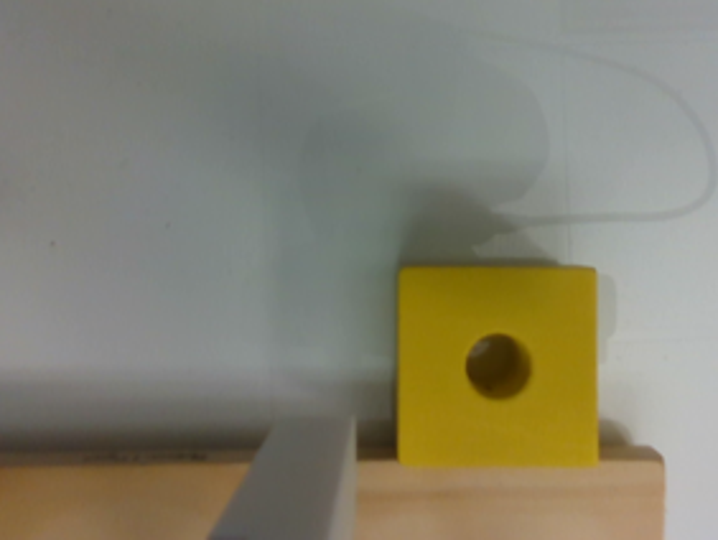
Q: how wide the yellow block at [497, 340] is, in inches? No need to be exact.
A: Close to 2 in.
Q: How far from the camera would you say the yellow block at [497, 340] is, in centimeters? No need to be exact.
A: Roughly 21 cm.
